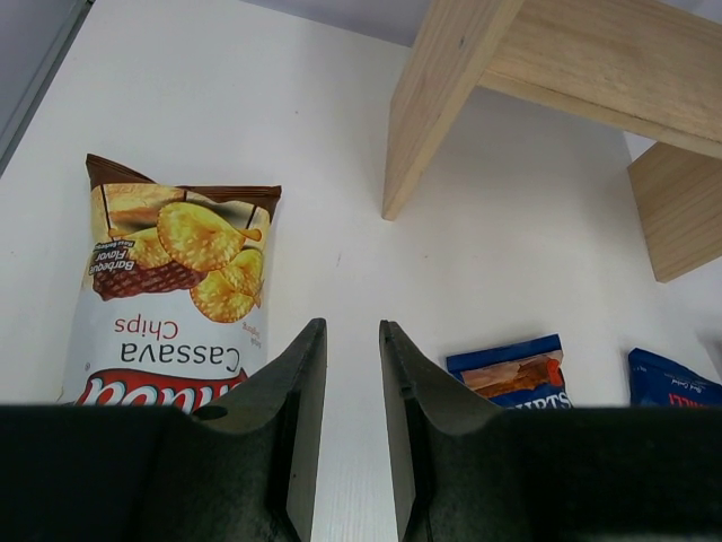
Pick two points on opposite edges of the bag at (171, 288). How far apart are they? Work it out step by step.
Physical size ≈ 13.6 cm
Opposite edges: (82, 279), (261, 298)
Size in the image = √((261 - 82)² + (298 - 279)²) = 180 px
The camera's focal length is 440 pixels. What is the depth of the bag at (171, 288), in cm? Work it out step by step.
Depth = focal length · physical size / size in the image = 440 · 13.6 / 180 = 33.2 cm
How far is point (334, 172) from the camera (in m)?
0.524
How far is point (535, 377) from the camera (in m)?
0.439
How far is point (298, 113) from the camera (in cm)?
54.9
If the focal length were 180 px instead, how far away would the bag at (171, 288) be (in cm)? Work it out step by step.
Depth = focal length · physical size / size in the image = 180 · 13.6 / 180 = 13.6 cm
